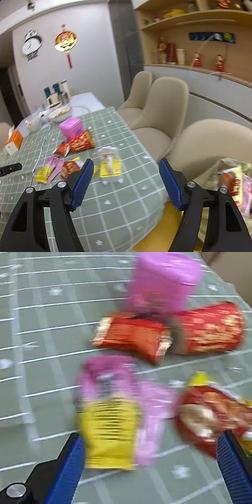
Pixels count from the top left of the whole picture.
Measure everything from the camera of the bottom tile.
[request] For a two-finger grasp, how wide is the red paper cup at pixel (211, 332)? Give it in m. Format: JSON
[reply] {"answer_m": 0.060}
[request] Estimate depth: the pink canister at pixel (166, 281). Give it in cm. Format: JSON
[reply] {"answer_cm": 30.5}
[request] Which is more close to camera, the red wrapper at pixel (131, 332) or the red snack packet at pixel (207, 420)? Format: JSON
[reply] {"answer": "red snack packet"}
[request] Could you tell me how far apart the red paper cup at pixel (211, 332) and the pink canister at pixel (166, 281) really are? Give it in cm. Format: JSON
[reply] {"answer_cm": 8.1}
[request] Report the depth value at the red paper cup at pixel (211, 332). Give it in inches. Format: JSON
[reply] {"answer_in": 12.4}
